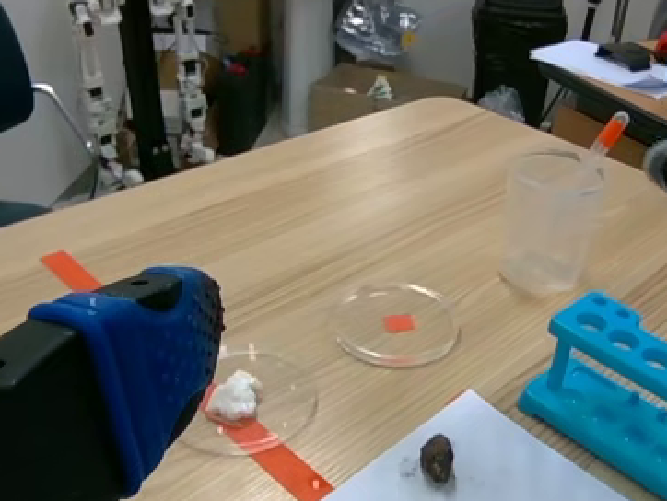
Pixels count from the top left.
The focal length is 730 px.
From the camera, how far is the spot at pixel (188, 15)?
~209.6 cm
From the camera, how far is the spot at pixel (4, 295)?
~54.9 cm
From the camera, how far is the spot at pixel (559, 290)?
~55.6 cm
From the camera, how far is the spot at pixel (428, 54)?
~270.8 cm
